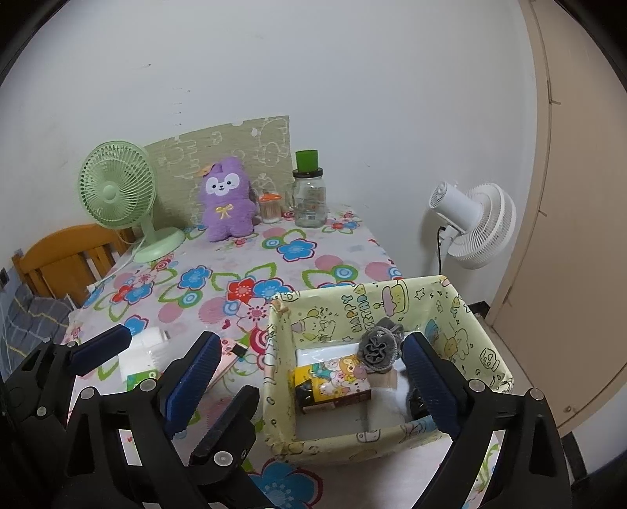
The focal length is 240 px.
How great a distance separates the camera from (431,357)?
8.8 cm

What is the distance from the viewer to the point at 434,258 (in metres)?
0.904

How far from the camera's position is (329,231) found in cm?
57.7

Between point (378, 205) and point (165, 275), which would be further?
point (378, 205)

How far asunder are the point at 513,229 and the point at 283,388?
69.5 cm

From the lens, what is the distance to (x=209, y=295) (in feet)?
1.330

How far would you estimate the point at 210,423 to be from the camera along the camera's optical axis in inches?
8.46

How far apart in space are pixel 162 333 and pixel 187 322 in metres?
0.053

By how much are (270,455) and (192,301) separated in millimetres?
296

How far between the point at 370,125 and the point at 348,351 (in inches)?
24.55

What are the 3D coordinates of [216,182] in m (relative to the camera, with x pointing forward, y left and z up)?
(0.557, 0.244, 0.220)

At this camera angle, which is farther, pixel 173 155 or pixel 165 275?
pixel 173 155

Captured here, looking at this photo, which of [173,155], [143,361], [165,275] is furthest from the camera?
[173,155]

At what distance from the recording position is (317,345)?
0.281 m

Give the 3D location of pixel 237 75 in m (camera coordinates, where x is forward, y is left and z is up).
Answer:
(0.472, 0.198, 0.518)

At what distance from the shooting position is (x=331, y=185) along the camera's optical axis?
2.271 ft

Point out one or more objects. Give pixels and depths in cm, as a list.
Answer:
- plush [227, 199]: 55.1 cm
- box [486, 352]: 16.4 cm

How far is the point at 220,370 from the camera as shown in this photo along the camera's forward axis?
0.880 feet
